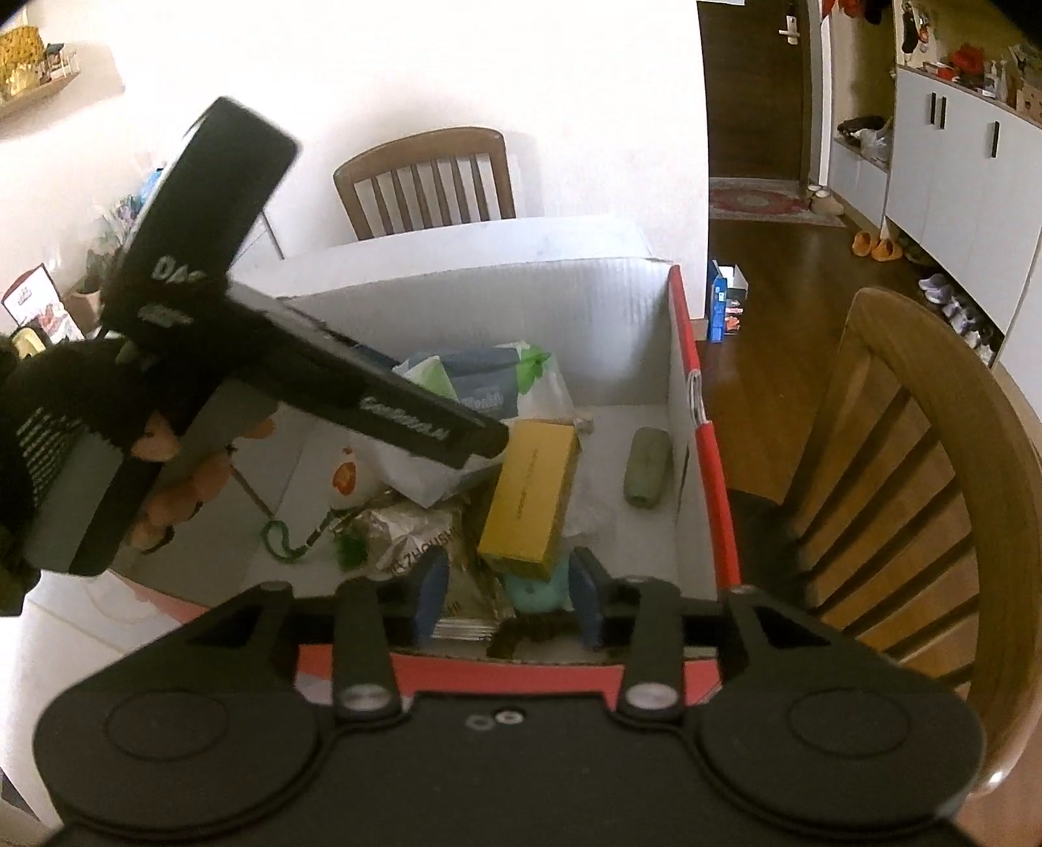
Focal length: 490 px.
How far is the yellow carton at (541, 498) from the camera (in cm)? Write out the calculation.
Physical size ≈ 3.4 cm
Edge pixels: (495, 488), (567, 504)
Size in pixels = √((567 − 495)² + (504 − 488)²) = 74 px
Depth = focal length × physical size / size in pixels = 490 × 3.4 / 74 = 22.5 cm
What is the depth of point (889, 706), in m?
0.04
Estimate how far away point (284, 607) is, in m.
0.08
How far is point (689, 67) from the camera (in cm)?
86.2
